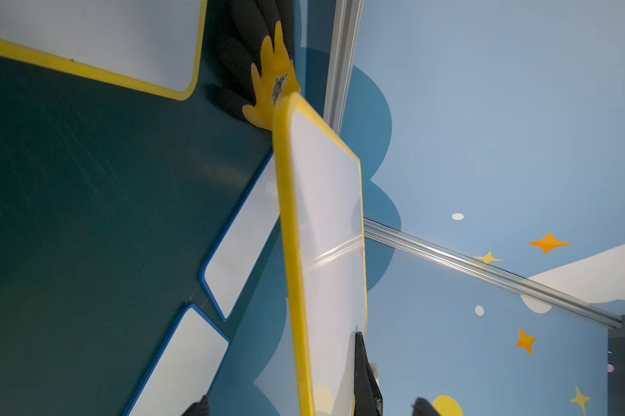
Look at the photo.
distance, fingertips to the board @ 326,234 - 7.5 cm
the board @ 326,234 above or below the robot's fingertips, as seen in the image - above
